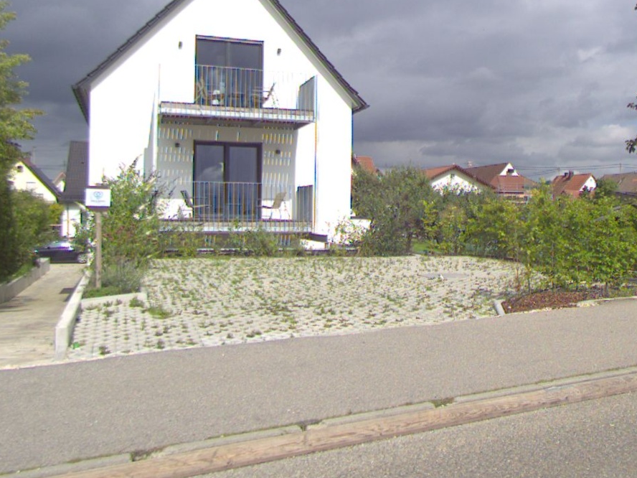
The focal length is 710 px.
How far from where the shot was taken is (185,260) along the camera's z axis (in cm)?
1406

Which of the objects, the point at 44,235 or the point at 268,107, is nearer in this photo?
the point at 268,107

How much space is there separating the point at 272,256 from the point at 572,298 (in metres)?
7.59

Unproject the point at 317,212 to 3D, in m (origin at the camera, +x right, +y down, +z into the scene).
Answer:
(-0.01, -0.78, 21.46)

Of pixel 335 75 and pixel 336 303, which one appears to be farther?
pixel 335 75

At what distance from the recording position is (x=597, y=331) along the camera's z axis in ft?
22.5

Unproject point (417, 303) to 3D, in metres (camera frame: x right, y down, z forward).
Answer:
(1.27, 0.79, 9.00)

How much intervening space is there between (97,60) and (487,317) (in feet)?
50.0

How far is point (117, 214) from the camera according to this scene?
13813 mm

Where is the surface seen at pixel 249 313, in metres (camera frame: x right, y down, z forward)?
(-0.78, 0.81, 8.26)

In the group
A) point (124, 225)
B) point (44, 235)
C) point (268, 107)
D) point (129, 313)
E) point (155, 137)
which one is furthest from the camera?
point (44, 235)

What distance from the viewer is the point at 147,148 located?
59.3ft

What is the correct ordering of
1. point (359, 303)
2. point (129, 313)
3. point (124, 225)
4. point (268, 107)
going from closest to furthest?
point (129, 313)
point (359, 303)
point (124, 225)
point (268, 107)

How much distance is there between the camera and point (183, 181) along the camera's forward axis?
20379mm

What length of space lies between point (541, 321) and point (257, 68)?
15.2m

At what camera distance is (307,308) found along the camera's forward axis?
8615mm

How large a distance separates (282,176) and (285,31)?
416cm

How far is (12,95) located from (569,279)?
14275 millimetres

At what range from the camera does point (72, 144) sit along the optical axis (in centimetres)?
6079

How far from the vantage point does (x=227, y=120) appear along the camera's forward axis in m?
20.6

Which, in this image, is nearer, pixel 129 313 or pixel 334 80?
pixel 129 313

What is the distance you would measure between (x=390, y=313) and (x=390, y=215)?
9.45 m

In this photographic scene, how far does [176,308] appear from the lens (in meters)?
8.38
